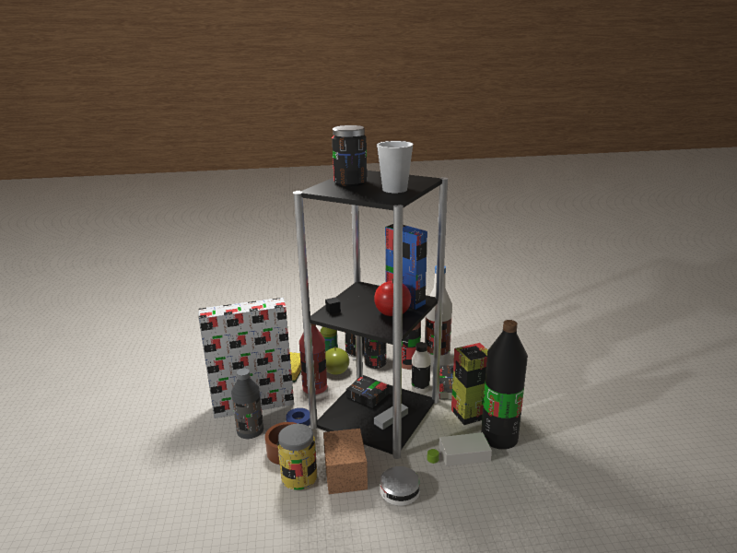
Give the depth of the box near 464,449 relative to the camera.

Roughly 1.27 m

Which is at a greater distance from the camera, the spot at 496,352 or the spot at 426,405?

The spot at 426,405

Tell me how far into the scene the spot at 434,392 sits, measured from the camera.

Roughly 1.46 m

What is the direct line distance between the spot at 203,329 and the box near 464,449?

Roughly 0.67 m

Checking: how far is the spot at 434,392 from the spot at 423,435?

Roughly 0.14 m

